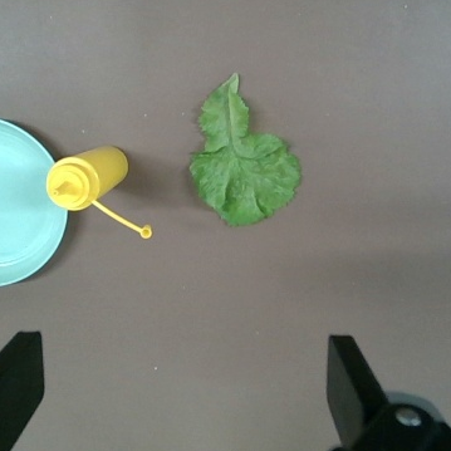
Reading this image like a line of Arabic text, which would you reach first, the yellow squeeze bottle @ [81, 179] or the green lettuce leaf?
(a) the yellow squeeze bottle
(b) the green lettuce leaf
b
Would moving the green lettuce leaf leftward in the camera view bring it horizontally closer to the yellow squeeze bottle @ [81, 179]?
(a) no
(b) yes
b
